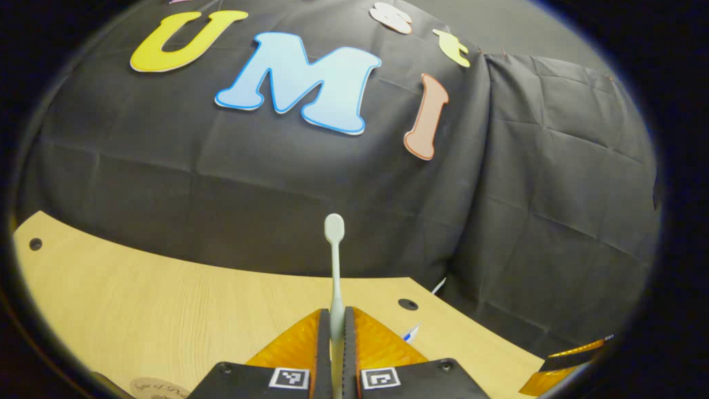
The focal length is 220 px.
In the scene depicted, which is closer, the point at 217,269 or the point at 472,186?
the point at 217,269

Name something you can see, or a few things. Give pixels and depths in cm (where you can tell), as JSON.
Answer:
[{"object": "pale toothbrush", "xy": [334, 229], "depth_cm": 16.2}, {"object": "coaster", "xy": [158, 391]}]

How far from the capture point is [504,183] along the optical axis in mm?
699

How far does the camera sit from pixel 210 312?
269mm

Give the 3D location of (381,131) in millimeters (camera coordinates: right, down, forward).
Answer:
(86, -242, 657)

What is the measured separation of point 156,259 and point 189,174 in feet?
0.837

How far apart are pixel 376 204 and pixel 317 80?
0.465 m

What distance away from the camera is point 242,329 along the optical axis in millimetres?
262

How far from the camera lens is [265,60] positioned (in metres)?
0.460

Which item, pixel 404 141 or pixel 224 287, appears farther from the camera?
pixel 404 141

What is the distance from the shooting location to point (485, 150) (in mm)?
780

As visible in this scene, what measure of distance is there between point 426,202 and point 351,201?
0.269 m

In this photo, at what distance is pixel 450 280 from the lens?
814 mm

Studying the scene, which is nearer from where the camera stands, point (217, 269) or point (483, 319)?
point (217, 269)

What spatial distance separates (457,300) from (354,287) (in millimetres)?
520

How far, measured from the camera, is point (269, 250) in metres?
0.563

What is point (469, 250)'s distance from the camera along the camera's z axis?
2.490ft

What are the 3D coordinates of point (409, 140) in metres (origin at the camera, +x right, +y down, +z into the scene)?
(0.180, -0.218, 0.677)
